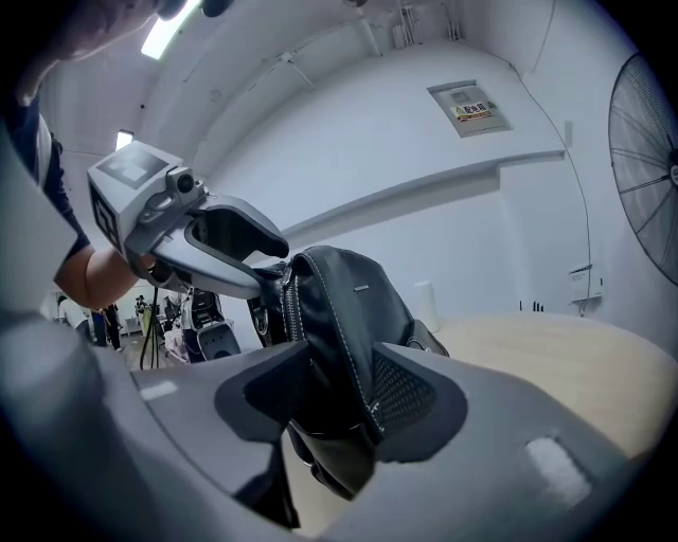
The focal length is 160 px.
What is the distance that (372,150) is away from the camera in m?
0.917

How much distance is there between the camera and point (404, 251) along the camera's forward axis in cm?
100.9

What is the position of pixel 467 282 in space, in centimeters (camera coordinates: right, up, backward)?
(79.7, -9.6, -84.1)

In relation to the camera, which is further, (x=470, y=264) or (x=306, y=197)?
(x=306, y=197)

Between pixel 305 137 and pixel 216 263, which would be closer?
pixel 216 263

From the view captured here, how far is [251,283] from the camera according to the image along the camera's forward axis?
11.9 cm

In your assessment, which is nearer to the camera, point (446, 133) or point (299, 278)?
point (299, 278)

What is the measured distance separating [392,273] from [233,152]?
8.120 feet

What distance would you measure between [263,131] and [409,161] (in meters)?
1.658

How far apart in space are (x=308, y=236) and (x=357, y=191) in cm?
55.6

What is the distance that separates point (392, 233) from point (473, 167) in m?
0.661

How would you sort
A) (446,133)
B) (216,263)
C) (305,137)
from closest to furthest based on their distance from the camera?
(216,263)
(446,133)
(305,137)

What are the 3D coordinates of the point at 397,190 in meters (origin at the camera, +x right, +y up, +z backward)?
(0.368, 0.488, -0.928)

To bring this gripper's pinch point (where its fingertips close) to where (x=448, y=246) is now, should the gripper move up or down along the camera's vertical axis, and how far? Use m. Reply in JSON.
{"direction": "up", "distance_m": 0.181}

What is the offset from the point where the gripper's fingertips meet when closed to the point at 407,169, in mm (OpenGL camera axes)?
(415, 639, -734)

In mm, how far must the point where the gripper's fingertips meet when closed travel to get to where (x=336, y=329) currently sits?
10

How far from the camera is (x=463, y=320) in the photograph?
47.5 cm

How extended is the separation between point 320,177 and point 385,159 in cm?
48.1

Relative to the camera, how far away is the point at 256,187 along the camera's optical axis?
1.425 m

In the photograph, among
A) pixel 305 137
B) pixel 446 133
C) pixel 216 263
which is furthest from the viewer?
pixel 305 137

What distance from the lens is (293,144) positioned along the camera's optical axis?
3.919ft

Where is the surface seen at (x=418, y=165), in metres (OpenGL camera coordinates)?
(0.473, 0.606, -0.808)

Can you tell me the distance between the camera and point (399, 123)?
2.674 feet

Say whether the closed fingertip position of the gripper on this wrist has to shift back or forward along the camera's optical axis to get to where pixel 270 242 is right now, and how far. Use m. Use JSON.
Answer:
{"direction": "forward", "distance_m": 0.056}

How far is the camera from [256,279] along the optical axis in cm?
12.3

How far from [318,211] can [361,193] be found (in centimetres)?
34.3

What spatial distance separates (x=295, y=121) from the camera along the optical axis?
1.182m
